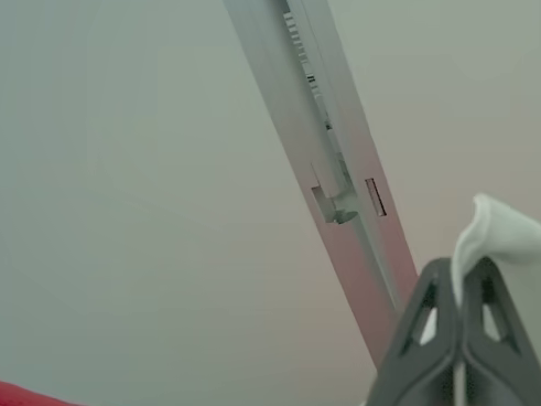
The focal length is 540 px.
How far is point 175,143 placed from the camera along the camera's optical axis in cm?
53.7

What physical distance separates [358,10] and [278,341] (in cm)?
33.5

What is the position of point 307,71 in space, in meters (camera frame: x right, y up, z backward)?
(0.031, 0.106, -0.455)

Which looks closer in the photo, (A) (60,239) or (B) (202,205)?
(B) (202,205)

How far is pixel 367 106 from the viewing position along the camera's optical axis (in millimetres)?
441

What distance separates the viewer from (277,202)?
0.517m

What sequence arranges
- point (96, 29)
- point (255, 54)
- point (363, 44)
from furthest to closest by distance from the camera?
point (96, 29) → point (255, 54) → point (363, 44)

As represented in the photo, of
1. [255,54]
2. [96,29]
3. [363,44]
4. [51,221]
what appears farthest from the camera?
[51,221]

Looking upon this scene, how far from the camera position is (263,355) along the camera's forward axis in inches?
23.28

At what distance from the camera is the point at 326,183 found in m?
0.488

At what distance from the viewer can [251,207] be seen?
0.530 meters

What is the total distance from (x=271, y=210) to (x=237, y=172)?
0.146 ft

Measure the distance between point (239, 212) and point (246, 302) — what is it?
0.099 meters

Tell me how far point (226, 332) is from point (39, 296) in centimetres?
21.7

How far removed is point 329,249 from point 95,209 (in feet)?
0.782

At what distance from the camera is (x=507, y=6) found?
36.9 cm

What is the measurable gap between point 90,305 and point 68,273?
4.1cm

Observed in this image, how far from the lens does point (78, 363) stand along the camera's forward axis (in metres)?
0.700

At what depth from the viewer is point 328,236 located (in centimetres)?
50.7

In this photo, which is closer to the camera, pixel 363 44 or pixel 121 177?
pixel 363 44

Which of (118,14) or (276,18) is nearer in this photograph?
(276,18)

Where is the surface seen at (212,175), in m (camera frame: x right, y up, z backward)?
(-0.049, 0.024, -0.533)

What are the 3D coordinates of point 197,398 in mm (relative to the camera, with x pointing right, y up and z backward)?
(-79, -221, -652)
